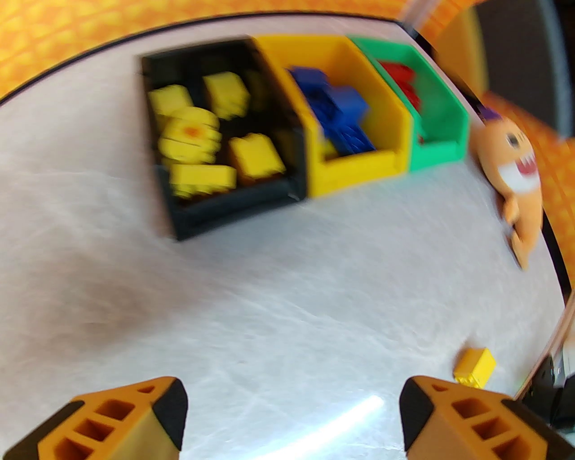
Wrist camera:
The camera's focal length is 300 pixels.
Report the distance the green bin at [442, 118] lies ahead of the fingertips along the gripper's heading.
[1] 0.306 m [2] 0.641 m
1
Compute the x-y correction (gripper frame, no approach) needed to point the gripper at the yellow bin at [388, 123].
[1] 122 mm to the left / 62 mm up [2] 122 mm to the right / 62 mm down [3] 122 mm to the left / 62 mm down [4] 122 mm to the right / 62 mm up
4
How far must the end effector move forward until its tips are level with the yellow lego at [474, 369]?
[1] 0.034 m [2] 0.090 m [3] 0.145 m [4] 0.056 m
2
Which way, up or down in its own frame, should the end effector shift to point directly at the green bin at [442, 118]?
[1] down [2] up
2
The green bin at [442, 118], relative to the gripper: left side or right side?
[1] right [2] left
1
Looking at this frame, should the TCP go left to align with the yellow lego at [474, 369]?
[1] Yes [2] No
2
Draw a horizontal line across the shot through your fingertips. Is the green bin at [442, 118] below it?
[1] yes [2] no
2
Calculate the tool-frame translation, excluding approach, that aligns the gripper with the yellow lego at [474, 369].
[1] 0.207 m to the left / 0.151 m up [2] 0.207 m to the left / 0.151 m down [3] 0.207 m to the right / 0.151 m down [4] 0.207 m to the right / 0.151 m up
3
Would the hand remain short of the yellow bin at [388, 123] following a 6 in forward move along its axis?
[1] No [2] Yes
2
